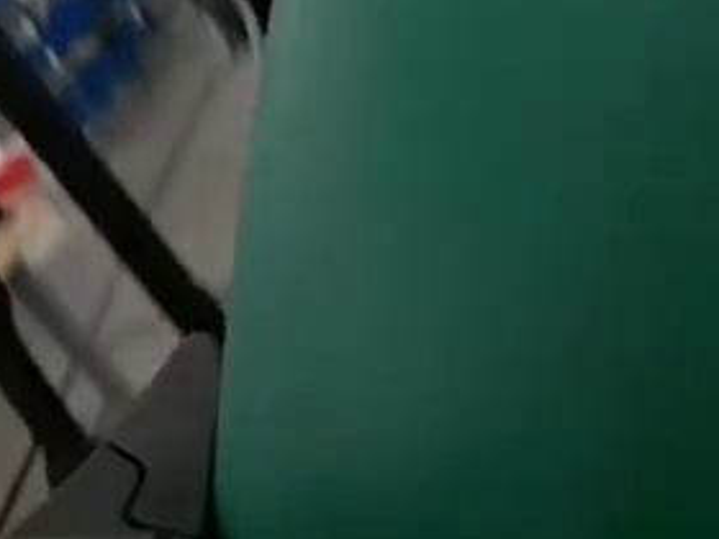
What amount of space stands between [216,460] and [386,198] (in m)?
0.026

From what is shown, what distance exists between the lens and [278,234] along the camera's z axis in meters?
0.066

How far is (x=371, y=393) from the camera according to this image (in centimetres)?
6.3

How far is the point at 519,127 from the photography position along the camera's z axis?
0.198 ft

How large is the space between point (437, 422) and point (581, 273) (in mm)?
14

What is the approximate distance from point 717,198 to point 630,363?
0.040ft

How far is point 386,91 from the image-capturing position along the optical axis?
0.062m

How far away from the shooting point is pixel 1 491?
3.067 meters

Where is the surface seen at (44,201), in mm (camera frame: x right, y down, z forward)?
(-969, -209, 2428)

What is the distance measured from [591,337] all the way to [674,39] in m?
0.021

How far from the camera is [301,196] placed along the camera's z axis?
0.212 ft

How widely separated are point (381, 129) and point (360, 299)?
13 millimetres

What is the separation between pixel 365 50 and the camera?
0.062 metres

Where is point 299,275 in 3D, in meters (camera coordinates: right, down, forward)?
(-0.005, 0.000, 0.065)

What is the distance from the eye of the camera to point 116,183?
69.8cm

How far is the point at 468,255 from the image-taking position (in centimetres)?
6.1

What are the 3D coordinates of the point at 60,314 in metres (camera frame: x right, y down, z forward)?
(-1.054, 0.161, 2.796)
